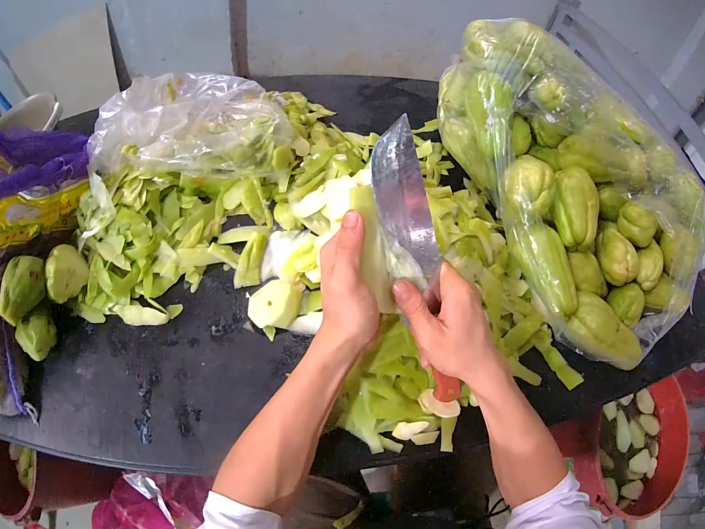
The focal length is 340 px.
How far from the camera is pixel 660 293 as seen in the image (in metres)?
0.410

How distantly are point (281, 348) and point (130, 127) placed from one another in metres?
0.386

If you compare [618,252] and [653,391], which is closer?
[618,252]

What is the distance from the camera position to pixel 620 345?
0.355 metres

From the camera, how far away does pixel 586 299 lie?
0.385 meters

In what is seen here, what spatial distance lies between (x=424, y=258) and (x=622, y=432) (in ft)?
2.937

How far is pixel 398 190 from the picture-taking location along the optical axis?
0.276m

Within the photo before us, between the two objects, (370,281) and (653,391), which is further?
(653,391)

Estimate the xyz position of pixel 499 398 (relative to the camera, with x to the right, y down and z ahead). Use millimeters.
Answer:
(139, 127, 283)

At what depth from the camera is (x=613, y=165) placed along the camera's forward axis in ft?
1.345

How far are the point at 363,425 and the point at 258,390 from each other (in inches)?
5.03

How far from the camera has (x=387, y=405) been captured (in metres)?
0.342

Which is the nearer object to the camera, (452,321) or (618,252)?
(452,321)

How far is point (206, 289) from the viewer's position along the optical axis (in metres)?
0.420

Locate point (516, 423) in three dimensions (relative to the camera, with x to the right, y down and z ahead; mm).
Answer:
(162, 157, 283)

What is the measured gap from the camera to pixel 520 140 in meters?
0.448

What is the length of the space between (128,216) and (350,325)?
35.8cm

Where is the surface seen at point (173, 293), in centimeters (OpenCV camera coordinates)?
(-24.2, 3.6, 41.2)

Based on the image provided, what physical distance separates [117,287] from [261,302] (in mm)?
213

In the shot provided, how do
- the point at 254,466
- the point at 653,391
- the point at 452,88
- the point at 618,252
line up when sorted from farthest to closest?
the point at 653,391, the point at 452,88, the point at 618,252, the point at 254,466

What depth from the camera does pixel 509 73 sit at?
39.5 cm

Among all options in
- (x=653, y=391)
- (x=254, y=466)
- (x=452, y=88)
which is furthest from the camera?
(x=653, y=391)

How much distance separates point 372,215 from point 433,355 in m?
0.131
